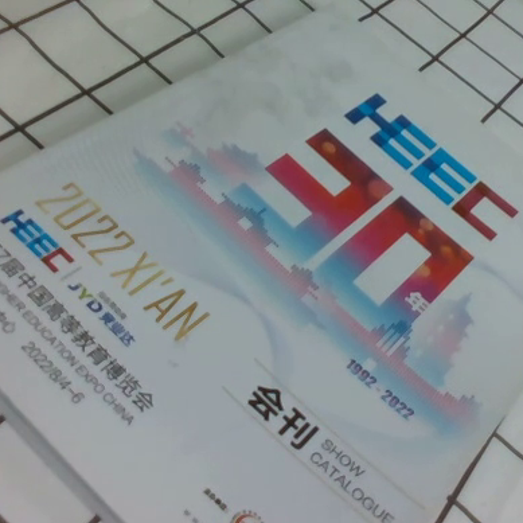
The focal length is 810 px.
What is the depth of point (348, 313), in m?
0.35
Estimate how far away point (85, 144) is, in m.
0.35
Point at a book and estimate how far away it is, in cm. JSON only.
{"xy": [268, 293], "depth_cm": 34.4}
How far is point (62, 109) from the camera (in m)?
0.37
